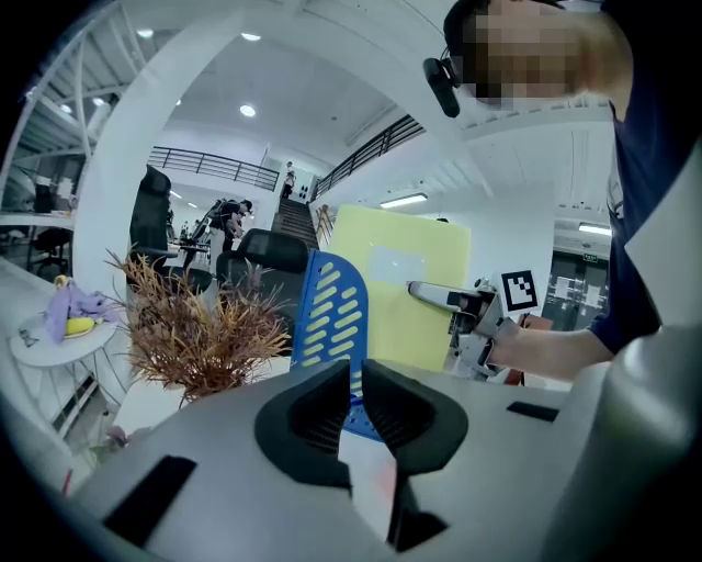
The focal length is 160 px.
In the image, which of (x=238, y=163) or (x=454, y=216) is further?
(x=238, y=163)

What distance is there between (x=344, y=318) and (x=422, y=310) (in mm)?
125

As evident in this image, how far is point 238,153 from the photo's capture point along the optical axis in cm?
436.9

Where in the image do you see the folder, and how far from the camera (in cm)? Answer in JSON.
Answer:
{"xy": [399, 290], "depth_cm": 26.3}

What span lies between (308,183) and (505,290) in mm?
8494

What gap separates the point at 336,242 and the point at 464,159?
7.363ft

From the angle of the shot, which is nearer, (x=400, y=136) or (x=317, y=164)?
(x=400, y=136)

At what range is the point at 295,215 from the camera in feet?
16.378

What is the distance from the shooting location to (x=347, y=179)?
11.466 ft

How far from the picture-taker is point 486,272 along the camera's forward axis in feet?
6.575

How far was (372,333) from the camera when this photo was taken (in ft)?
0.859

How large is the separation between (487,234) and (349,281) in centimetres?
278.8

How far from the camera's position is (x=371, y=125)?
13.699 feet

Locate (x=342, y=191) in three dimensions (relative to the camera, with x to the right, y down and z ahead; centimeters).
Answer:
(-22.4, -215.3, 376.6)

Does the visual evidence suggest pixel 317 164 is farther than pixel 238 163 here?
Yes

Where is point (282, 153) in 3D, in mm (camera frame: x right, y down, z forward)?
(-2832, -5153, 5485)

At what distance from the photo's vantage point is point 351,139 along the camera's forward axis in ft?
17.320

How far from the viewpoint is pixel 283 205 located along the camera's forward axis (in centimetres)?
518.5
